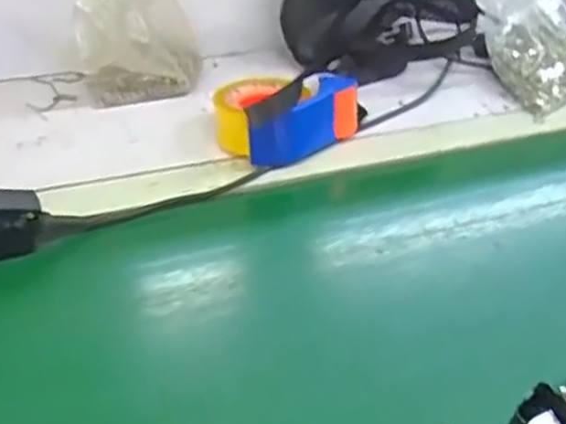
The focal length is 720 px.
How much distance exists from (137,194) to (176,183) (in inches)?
1.61

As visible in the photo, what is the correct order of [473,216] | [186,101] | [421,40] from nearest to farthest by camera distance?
[473,216] < [186,101] < [421,40]

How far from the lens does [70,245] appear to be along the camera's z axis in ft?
2.35

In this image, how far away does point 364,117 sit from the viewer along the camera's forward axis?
835 mm

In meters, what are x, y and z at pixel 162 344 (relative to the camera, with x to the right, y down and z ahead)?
(-0.136, 0.149, 0.816)

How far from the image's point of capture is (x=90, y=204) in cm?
67.9

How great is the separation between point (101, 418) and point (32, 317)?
134mm

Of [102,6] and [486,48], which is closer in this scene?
[102,6]

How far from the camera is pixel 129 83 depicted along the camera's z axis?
0.87 m

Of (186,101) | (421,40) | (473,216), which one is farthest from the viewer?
(421,40)

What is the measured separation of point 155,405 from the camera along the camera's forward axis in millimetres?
805

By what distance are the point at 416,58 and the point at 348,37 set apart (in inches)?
3.82

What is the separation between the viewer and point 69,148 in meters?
0.79

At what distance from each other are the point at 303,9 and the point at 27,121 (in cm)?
37.0

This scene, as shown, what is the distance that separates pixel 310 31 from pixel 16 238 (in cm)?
50.3

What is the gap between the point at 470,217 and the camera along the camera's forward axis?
2.431 feet

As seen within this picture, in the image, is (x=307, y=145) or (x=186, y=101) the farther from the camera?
(x=186, y=101)

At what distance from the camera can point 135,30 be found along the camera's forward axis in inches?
31.51

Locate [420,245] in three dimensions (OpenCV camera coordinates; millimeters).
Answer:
(135, 33, 699)

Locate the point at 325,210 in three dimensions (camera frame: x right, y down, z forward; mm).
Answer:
(50, -2, 825)

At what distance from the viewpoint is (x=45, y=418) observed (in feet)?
2.52

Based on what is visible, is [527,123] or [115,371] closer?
[115,371]

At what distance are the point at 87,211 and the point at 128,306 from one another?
0.16m
